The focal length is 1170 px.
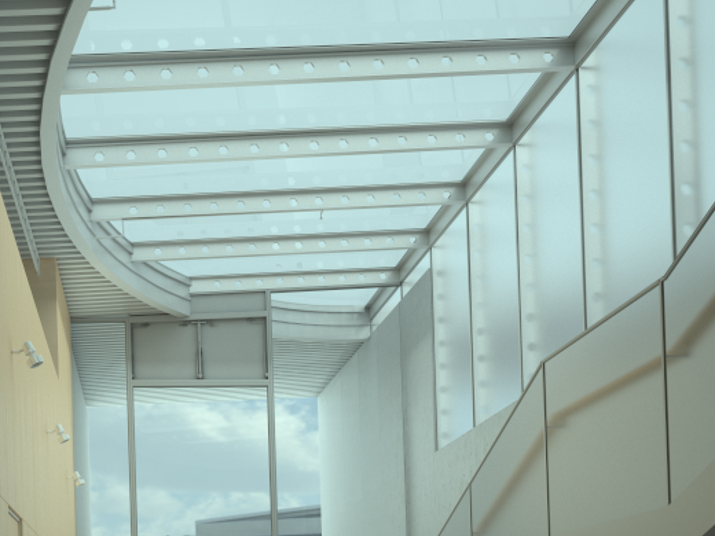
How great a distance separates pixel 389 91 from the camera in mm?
11804

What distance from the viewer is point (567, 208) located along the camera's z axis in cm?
1123

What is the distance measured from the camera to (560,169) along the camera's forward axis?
11.5 m

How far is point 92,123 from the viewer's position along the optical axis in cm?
1164

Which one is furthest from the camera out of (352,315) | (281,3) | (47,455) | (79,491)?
(352,315)

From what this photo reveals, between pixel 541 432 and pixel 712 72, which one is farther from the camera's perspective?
pixel 712 72

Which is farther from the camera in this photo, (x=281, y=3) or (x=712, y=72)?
(x=281, y=3)

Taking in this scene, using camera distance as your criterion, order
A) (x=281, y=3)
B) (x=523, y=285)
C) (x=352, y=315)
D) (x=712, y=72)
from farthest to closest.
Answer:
(x=352, y=315) → (x=523, y=285) → (x=281, y=3) → (x=712, y=72)

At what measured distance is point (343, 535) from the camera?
646 inches

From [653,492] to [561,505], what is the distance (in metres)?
1.16

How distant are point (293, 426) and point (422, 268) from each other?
2.79 m

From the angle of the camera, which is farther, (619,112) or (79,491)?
(79,491)

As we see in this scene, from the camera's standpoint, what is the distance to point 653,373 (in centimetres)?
545

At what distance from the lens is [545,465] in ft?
22.0

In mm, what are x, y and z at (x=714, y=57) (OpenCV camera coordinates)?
(2357, -1304, 8710)

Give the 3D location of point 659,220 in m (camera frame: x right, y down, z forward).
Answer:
(2.23, -0.30, 9.30)

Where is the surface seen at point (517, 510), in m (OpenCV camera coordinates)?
(1.00, 1.45, 7.15)

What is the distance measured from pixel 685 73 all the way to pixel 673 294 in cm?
413

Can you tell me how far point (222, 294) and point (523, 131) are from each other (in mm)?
6031

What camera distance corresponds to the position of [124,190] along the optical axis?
44.1 feet

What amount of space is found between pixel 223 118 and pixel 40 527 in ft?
14.2

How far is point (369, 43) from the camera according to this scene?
1080 centimetres

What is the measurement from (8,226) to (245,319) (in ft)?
28.7
